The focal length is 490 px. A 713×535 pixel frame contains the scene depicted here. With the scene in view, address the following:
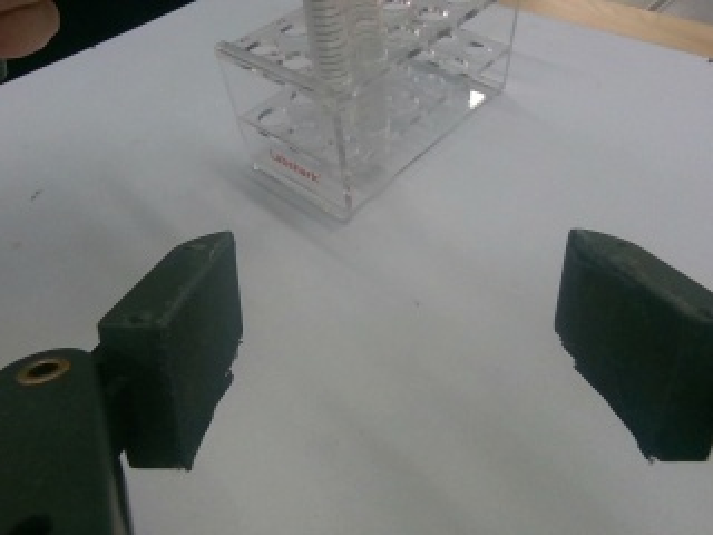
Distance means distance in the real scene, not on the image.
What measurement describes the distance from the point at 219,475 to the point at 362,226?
0.132m

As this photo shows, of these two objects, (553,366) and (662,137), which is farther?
(662,137)

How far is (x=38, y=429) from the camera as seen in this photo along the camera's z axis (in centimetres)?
5.8

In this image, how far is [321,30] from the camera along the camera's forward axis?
0.188 m

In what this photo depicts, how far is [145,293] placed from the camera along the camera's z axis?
0.255ft

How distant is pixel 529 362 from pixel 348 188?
0.113m

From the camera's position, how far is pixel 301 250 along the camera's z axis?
0.242m

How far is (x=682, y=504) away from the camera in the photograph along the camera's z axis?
15.7 centimetres

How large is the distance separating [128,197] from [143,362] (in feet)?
0.780

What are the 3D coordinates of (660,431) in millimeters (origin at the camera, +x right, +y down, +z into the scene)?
(49, 26, 76)

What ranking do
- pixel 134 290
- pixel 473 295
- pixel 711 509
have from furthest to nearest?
1. pixel 473 295
2. pixel 711 509
3. pixel 134 290

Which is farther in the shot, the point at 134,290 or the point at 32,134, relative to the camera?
the point at 32,134

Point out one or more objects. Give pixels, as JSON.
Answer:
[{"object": "clear rack", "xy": [362, 114]}]

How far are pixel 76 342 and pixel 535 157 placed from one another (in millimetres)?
252

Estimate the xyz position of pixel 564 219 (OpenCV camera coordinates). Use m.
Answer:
(0.105, -0.024, 0.241)

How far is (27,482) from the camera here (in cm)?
5.1

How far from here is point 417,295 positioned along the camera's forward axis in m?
0.219

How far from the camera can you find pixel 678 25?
0.393m
